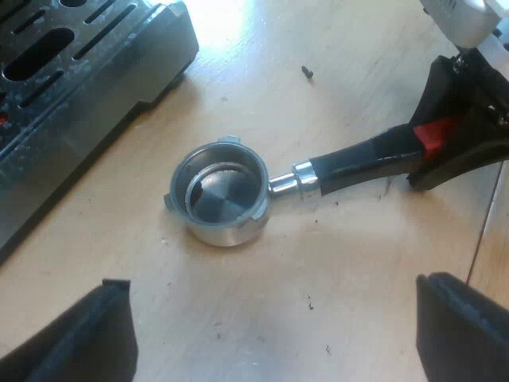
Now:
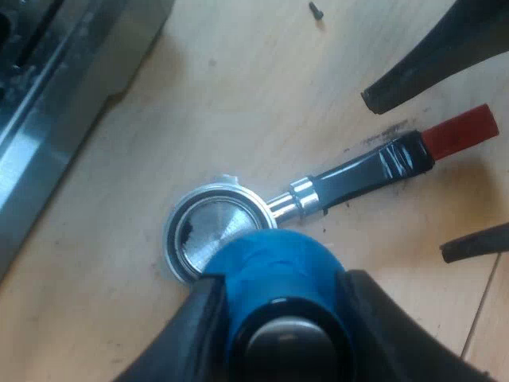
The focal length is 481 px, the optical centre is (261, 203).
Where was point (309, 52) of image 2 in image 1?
[303, 97]
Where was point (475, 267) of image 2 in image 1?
[460, 257]
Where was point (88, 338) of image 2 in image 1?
hidden
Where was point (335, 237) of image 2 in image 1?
[328, 226]
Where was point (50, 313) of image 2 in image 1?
[62, 269]
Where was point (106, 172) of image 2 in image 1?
[129, 166]
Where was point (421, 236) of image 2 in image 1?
[406, 230]
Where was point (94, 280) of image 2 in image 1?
[107, 246]
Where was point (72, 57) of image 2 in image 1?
[118, 59]
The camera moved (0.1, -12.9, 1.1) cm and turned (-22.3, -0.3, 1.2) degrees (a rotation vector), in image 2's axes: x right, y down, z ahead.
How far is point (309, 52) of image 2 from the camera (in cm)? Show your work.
Same point in image 1: (303, 97)
Lens distortion: small
With the camera's turn undone = (303, 97) rotated by (22.3, 0.3, -1.2) degrees = (309, -132)
Disparity in y = -132 − 52 = -184 px
Pixels from centre = -132 − 203 = -335 px
Depth = (focal length × move down − pixels from centre × move ahead) ÷ disparity = (481 × (-12.9) − (-335) × 1.1) ÷ (-184) = (-6204.9 − (-368.5)) ÷ (-184) = -5836.4 ÷ (-184) = 31.7 cm
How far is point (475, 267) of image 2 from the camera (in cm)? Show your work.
Same point in image 1: (460, 257)
Lens distortion: small
With the camera's turn undone = (460, 257) rotated by (22.3, 0.3, -1.2) degrees = (469, 61)
Disparity in y = 61 − 267 = -206 px
Pixels from centre = 61 − 203 = -142 px
Depth = (focal length × move down − pixels from centre × move ahead) ÷ disparity = (481 × (-12.9) − (-142) × 1.1) ÷ (-206) = (-6204.9 − (-156.2)) ÷ (-206) = -6048.7 ÷ (-206) = 29.4 cm
